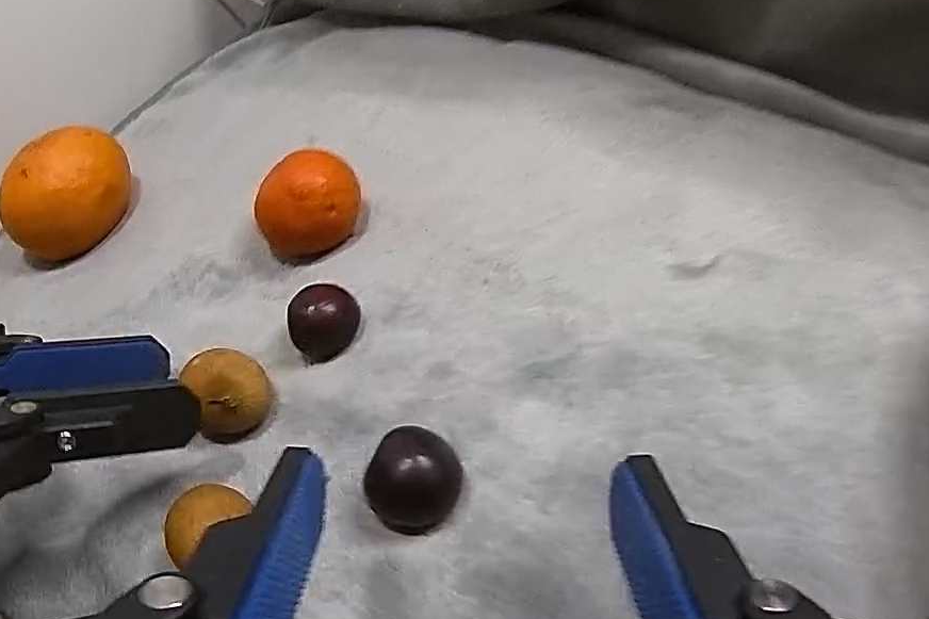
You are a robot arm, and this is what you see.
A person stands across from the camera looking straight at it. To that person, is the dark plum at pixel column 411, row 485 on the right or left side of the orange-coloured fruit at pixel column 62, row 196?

left

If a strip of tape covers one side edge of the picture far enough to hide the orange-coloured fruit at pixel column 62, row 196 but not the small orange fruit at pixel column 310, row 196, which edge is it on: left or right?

left

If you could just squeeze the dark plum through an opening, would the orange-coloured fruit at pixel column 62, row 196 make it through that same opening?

no

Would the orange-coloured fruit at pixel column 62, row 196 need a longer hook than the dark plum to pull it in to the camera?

yes

